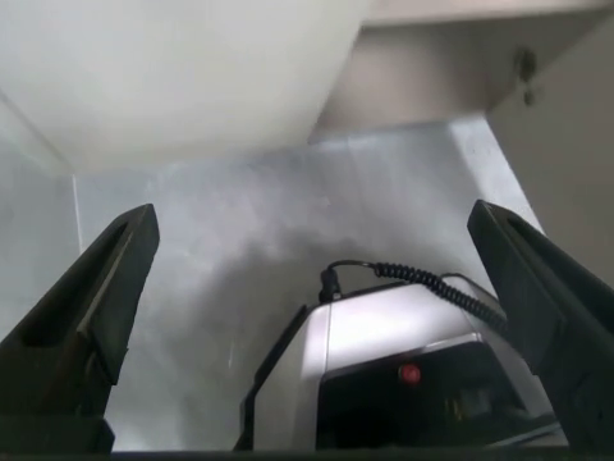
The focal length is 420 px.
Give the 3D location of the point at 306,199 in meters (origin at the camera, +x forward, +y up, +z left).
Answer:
(0.858, 0.064, 0.003)

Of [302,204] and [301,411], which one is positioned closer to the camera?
[301,411]

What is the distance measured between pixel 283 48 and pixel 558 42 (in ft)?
1.720

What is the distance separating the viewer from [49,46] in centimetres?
40.4

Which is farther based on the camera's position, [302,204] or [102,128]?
[302,204]

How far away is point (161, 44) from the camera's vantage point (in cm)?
43.9

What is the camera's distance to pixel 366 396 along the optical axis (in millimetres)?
565

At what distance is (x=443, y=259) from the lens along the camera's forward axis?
89.9 cm

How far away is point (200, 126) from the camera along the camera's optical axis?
2.121ft

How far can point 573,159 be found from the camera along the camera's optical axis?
0.756m

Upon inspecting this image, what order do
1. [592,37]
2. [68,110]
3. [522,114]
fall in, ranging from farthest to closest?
[522,114] → [592,37] → [68,110]

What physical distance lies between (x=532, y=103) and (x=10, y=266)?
897 mm

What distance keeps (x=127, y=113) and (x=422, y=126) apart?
641mm

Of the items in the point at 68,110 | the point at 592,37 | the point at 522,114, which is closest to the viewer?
the point at 68,110

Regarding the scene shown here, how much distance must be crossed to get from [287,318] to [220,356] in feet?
0.474

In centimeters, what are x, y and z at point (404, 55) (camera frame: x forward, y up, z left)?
(81.9, 33.7, -18.7)

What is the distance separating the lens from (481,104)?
33.15 inches

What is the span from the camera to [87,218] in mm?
757

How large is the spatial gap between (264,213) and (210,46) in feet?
1.350

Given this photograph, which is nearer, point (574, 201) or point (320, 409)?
point (320, 409)

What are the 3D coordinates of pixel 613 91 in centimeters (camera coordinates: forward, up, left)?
(66.8, 21.5, -47.3)

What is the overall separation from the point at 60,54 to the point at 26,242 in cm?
26.6

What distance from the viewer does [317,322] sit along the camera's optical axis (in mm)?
567
